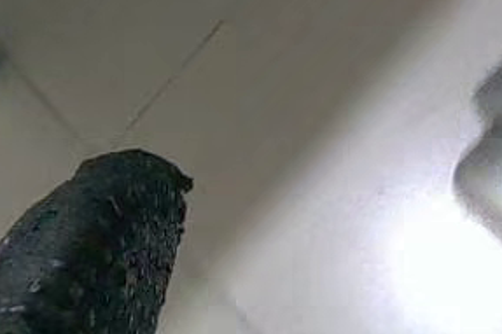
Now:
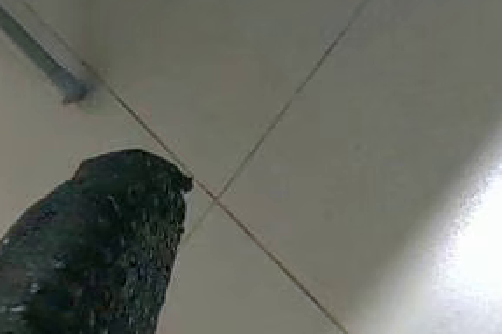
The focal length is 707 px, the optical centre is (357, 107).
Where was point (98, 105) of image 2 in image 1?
[3, 80]
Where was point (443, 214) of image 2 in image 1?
[301, 170]
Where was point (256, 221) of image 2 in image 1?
hidden
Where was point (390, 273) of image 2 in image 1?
[249, 224]
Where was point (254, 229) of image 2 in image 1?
hidden
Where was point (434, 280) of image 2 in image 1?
[287, 229]
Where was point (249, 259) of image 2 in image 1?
hidden
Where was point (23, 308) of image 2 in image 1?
on the gripper
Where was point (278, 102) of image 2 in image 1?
[166, 73]
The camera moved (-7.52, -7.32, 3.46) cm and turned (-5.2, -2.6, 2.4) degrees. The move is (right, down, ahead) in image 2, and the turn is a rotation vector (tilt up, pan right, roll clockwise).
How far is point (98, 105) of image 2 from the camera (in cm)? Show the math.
Same point in image 1: (3, 80)
Lens distortion: small
Corrected for the turn = (3, 80) rotated by (5.2, 2.6, -2.4) degrees = (38, 31)
Parallax in y = 31 − 105 = -74 px
Pixels from centre = 31 − 107 = -76 px
Depth = (focal length × move down − pixels from centre × move ahead) / parallax = (707 × (-7.32) − (-76) × 3.46) / (-74) = (-5175.24 − (-262.96)) / (-74) = -4912.28 / (-74) = 66.4 cm
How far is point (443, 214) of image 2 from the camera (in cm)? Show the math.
Same point in image 1: (301, 170)
Lens distortion: small
Corrected for the turn = (301, 170) rotated by (5.2, 2.6, -2.4) degrees = (335, 107)
Parallax in x = 335 − 443 = -108 px
Pixels from centre = 335 − 357 = -22 px
Depth = (focal length × move right − pixels from centre × move ahead) / parallax = (707 × (-7.52) − (-22) × 3.46) / (-108) = (-5316.64 − (-76.12)) / (-108) = -5240.52 / (-108) = 48.5 cm
